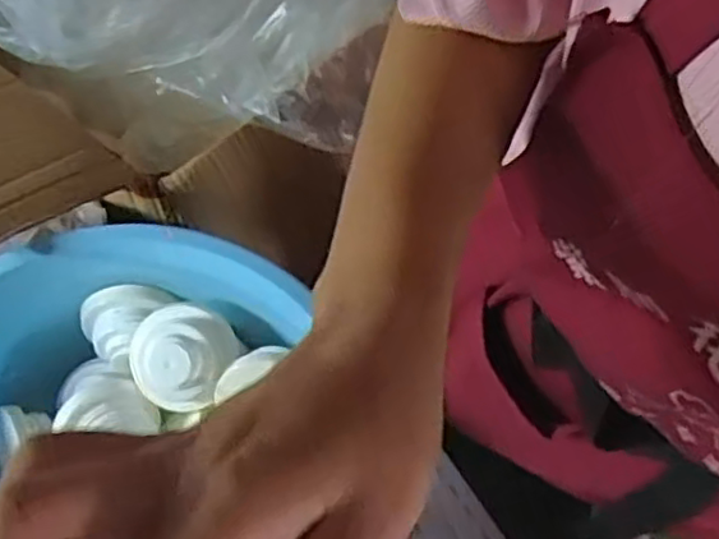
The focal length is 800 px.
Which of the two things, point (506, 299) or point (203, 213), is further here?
point (203, 213)

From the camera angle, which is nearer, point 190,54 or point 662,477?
point 662,477

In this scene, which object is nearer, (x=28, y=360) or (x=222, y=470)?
(x=222, y=470)

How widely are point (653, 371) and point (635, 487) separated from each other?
0.542ft

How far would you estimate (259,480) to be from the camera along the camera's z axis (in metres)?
0.202

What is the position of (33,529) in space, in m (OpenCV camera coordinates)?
(-0.078, 0.062, 0.188)

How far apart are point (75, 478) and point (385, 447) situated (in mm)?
82

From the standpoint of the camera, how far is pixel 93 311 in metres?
0.629

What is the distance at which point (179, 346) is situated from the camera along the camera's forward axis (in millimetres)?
569

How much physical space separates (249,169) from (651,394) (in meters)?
0.443

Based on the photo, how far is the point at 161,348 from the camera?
0.569 meters

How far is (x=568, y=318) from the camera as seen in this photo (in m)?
0.413

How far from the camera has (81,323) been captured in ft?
2.111

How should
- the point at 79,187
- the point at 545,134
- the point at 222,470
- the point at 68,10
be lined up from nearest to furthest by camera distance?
1. the point at 222,470
2. the point at 545,134
3. the point at 79,187
4. the point at 68,10

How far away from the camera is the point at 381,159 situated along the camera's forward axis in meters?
0.314

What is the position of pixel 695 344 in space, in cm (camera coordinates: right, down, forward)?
(13.6, 3.0, 33.4)

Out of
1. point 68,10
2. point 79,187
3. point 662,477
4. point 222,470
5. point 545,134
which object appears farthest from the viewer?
point 68,10

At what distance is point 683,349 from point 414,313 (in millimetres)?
147

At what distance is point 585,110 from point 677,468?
26.2 centimetres

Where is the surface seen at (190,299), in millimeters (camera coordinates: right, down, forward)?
(-134, 24, 632)

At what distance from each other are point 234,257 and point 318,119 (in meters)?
0.195

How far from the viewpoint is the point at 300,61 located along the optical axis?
0.738m

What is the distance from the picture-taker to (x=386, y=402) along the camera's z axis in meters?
0.230
